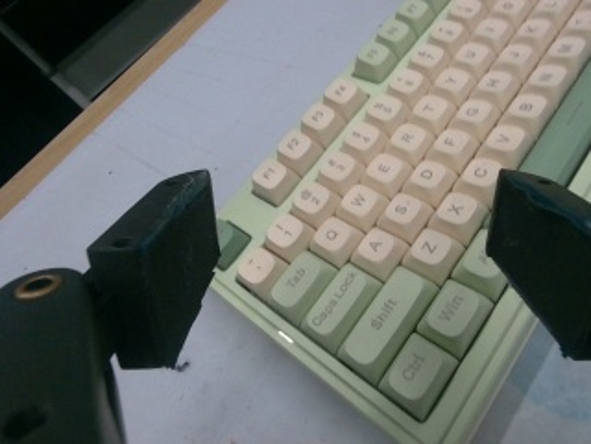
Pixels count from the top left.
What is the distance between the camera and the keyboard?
~18.0cm

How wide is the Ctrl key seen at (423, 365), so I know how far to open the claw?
~1.7cm

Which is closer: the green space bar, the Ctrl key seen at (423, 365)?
The Ctrl key

